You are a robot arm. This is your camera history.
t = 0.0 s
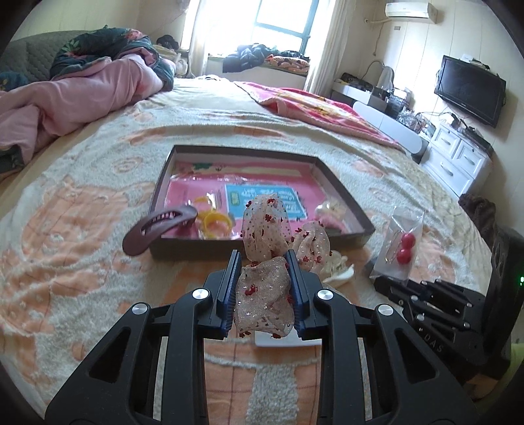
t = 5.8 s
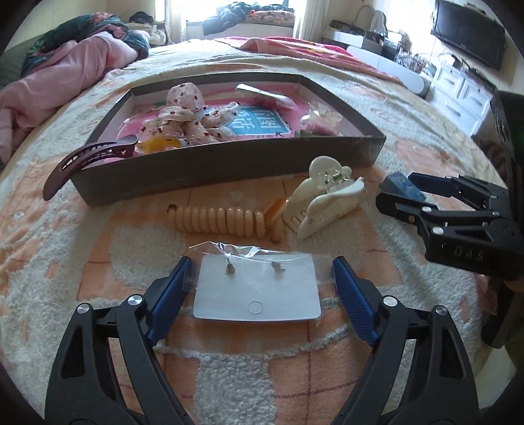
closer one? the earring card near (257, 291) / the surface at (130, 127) The earring card near (257, 291)
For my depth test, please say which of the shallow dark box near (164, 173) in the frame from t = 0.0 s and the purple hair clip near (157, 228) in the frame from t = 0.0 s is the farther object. The shallow dark box
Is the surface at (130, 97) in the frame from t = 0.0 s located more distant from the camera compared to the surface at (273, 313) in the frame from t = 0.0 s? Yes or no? Yes
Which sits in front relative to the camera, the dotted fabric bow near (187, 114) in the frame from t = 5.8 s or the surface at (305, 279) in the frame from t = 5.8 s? The surface at (305, 279) in the frame from t = 5.8 s
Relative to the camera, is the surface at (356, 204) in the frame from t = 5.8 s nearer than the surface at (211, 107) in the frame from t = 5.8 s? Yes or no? Yes
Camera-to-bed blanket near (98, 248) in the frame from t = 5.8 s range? Around 11 cm
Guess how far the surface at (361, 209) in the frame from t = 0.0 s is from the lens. Around 30 cm
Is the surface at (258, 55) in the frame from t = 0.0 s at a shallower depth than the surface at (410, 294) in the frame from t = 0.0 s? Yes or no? No
